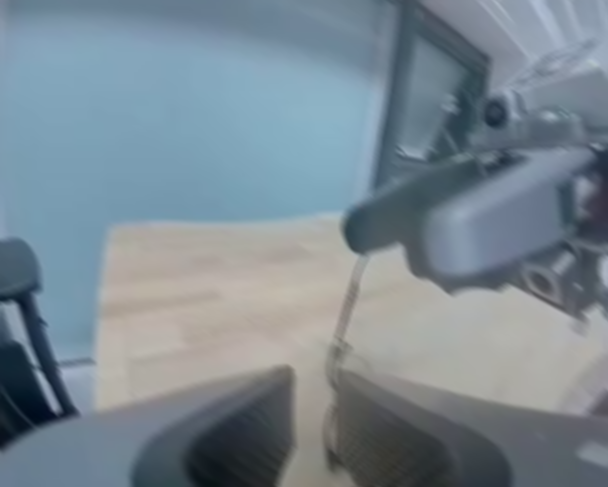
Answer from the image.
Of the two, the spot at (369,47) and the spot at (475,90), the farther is the spot at (475,90).
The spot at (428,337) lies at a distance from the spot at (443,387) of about 92 millimeters.
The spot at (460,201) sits 87 millimeters from the camera.
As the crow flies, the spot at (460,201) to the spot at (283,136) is 1205 millimeters.
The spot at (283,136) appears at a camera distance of 1191 millimeters.
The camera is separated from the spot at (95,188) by 849 millimeters.
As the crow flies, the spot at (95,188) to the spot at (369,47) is 1415 millimeters.
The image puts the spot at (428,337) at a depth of 355 millimeters.
